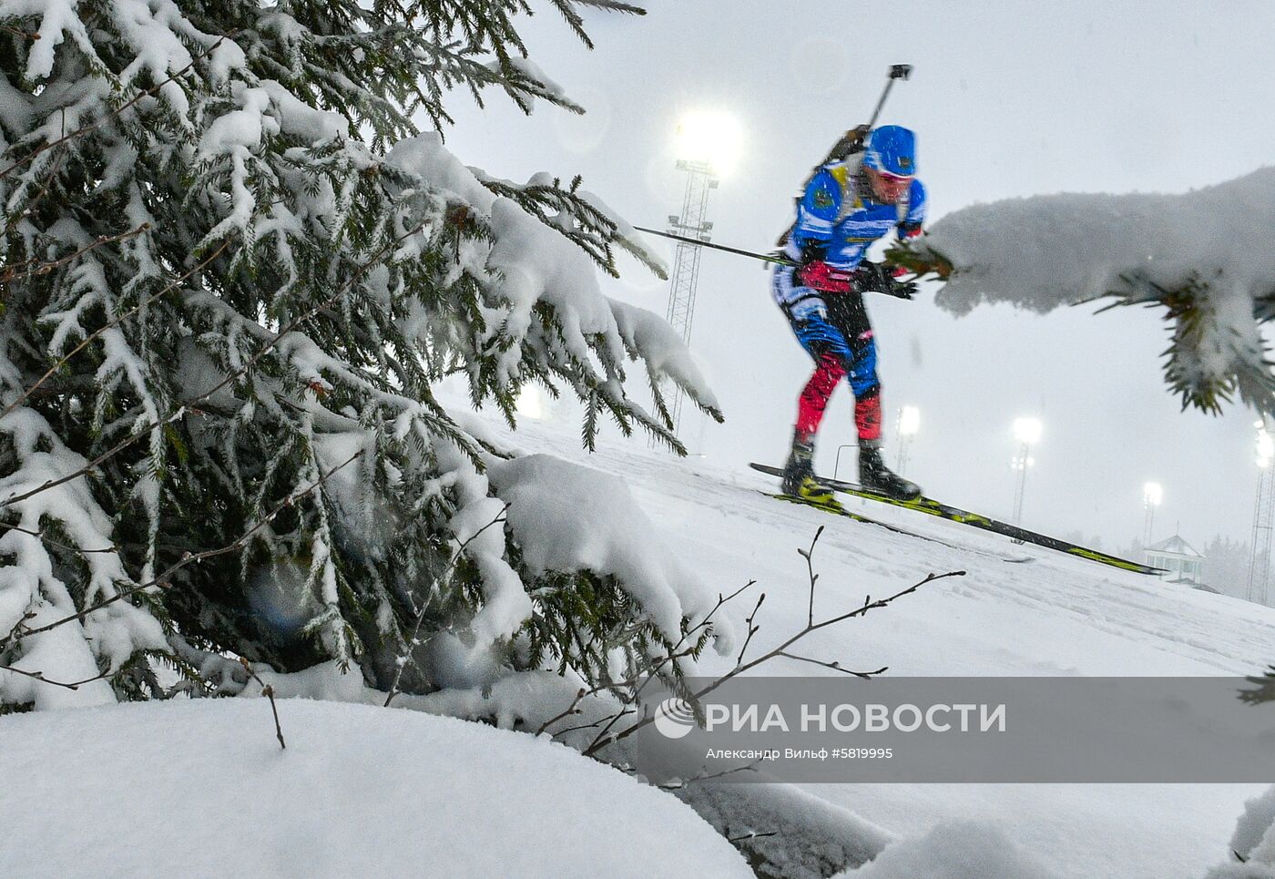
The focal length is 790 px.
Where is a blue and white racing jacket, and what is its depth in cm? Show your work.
Pixel: (841, 228)
Edge pixels: (774, 289), (918, 180)
Size in the image = √((918 − 774)² + (289 − 180)²) = 181 px
True size ≈ 70.0 cm
Depth = focal length × true size / size in the image = 790 × 70.0 / 181 = 305.5 cm
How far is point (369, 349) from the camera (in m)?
1.909
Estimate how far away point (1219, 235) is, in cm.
89.8
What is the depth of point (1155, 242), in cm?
90.5
